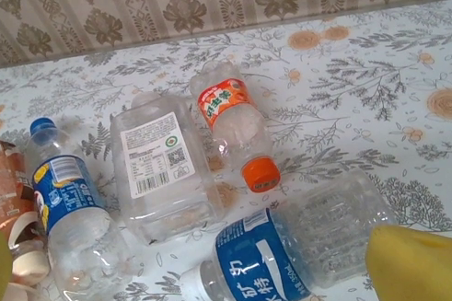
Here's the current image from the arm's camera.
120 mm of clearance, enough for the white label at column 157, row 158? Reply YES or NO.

YES

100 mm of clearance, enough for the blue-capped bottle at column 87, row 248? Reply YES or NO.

YES

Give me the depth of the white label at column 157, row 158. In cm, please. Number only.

34

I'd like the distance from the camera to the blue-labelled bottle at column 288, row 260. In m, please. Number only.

0.23

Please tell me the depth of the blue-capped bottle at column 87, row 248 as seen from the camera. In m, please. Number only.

0.29

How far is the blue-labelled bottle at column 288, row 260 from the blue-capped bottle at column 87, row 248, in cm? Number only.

16

